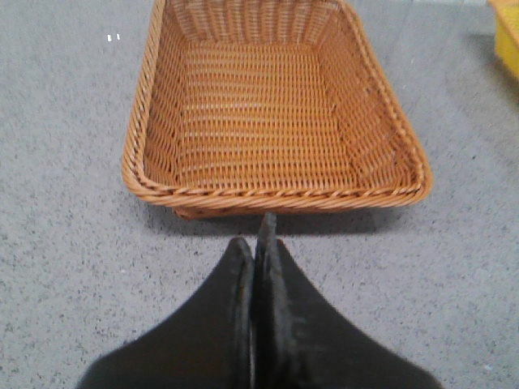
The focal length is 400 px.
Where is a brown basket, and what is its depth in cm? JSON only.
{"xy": [268, 109], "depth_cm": 43.4}
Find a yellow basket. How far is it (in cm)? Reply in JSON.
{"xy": [503, 20], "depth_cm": 52.2}
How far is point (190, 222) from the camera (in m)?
0.345
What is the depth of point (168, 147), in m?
0.363
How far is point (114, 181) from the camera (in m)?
0.367
